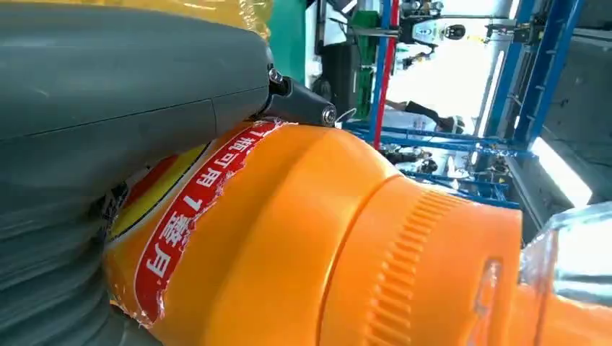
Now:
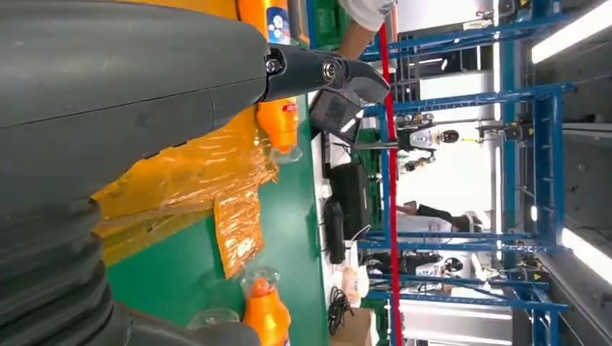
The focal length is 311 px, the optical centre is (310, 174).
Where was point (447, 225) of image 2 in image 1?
[432, 124]
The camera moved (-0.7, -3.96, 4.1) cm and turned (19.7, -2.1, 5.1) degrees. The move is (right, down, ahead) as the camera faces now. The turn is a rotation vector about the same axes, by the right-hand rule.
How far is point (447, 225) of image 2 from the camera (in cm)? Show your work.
Match in image 1: (432, 124)
Lens distortion: small
With the camera's turn undone = (432, 124) rotated by (-19.7, 2.1, -5.1) degrees = (445, 221)
Shift in y = 221 - 225 = -4 px, too small to triangulate
Depth ≈ 266.3 cm
